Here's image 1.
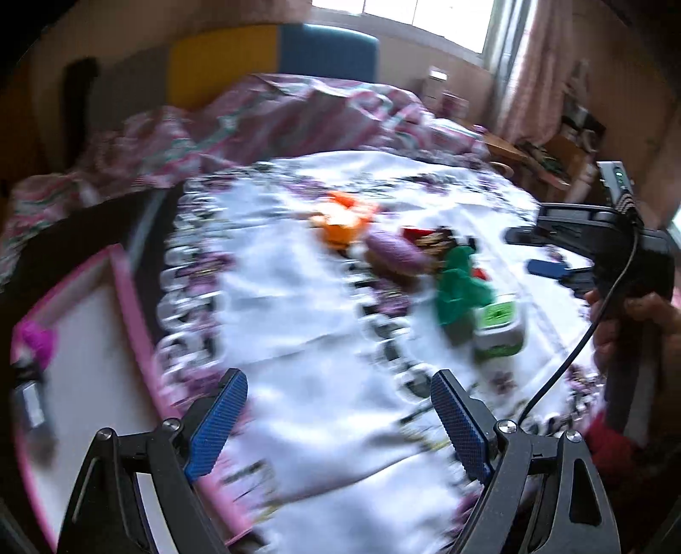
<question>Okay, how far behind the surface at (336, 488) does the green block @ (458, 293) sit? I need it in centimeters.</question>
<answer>9.2 cm</answer>
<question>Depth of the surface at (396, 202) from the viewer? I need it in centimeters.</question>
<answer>36.4 cm</answer>
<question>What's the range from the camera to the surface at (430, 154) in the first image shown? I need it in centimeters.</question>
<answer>50.6 cm</answer>
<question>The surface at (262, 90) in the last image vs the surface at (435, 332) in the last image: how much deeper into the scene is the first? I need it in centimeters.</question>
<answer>28.2 cm</answer>
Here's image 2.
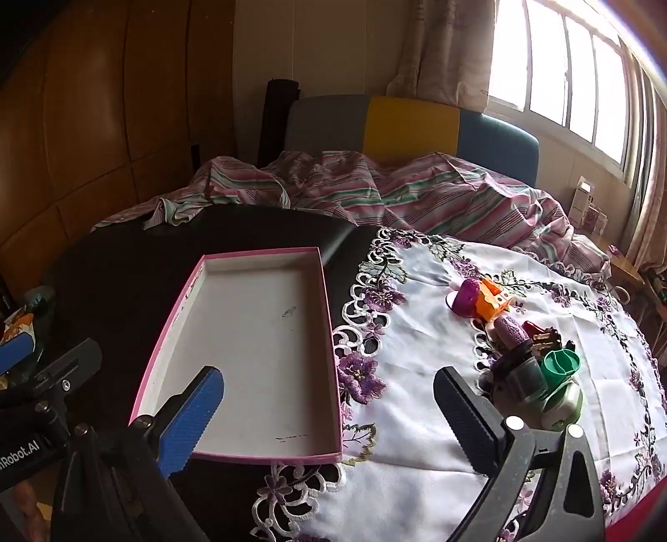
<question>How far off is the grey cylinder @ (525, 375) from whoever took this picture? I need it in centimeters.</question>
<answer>20.3 cm</answer>
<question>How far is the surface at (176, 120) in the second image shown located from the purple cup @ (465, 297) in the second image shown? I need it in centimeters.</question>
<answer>136.6 cm</answer>
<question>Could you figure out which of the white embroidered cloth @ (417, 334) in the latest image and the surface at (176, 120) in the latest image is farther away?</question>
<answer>the surface at (176, 120) in the latest image</answer>
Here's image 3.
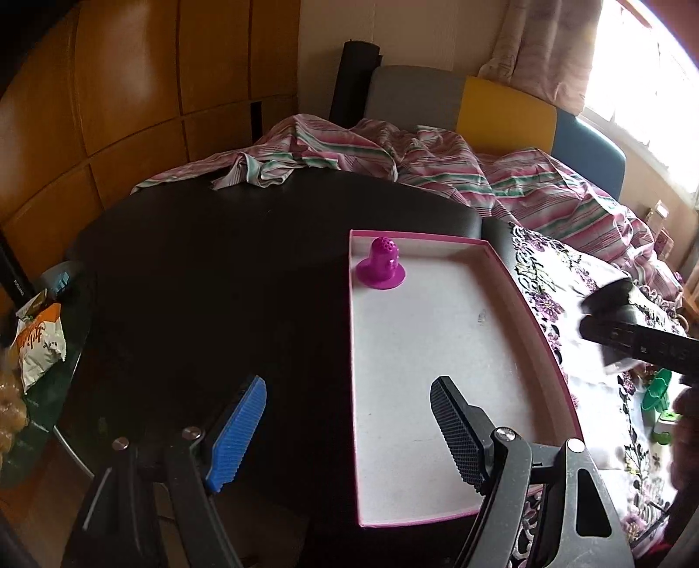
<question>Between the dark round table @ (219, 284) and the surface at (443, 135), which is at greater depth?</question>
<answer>the surface at (443, 135)</answer>
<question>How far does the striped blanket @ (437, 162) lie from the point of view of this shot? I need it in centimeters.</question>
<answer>62.7 cm</answer>
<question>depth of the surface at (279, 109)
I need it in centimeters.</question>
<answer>106.3 cm</answer>
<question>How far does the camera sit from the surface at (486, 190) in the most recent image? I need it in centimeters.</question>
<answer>58.6 cm</answer>
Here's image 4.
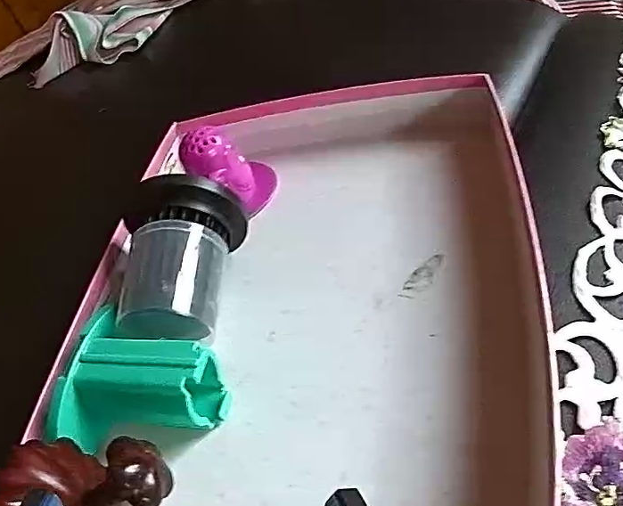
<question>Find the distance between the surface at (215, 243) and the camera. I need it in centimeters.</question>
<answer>23.1 cm</answer>
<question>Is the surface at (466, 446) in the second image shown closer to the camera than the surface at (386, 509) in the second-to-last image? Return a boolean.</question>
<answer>true</answer>
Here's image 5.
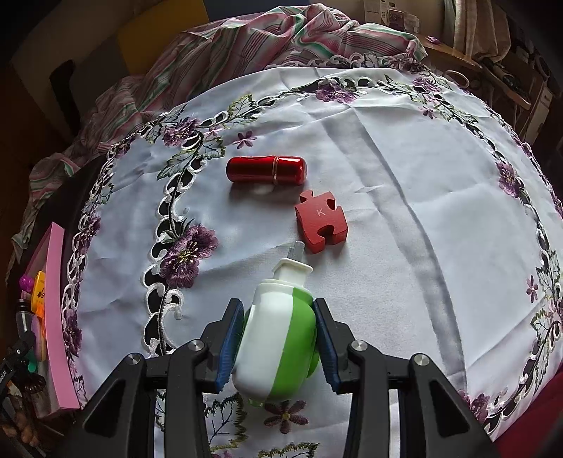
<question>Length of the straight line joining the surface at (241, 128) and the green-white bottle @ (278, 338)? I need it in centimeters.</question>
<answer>24.2 cm</answer>
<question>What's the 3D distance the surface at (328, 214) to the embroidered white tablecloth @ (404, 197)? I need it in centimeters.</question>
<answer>7.7 cm</answer>
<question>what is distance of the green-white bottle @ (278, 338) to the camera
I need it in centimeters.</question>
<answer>9.1 cm</answer>
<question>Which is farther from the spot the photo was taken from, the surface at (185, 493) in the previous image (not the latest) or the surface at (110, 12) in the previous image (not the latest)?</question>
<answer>the surface at (110, 12) in the previous image (not the latest)</answer>
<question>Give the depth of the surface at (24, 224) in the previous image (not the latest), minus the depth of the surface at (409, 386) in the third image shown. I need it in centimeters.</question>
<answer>16.0 cm</answer>
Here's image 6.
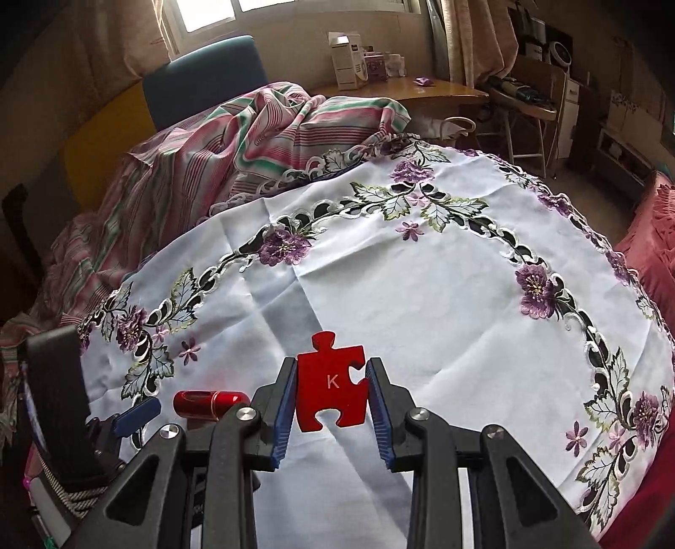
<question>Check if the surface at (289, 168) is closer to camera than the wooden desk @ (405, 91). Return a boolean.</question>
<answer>true</answer>
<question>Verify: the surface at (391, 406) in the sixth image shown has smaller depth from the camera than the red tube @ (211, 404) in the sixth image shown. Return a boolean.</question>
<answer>true</answer>
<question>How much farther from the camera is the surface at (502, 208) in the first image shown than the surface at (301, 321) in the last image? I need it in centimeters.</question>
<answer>21.9 cm</answer>
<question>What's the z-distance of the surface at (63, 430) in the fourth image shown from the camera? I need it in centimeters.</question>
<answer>18.4 cm</answer>
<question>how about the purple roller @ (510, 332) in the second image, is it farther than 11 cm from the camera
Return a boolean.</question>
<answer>true</answer>
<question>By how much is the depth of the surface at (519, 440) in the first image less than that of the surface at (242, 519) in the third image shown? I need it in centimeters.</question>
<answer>7.6 cm</answer>
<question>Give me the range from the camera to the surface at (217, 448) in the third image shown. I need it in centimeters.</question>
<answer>6.5 cm</answer>
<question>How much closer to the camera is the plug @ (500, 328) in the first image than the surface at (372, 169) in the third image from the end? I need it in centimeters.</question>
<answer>8.5 cm</answer>
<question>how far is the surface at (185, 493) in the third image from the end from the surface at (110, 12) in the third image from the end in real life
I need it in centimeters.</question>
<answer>61.0 cm</answer>
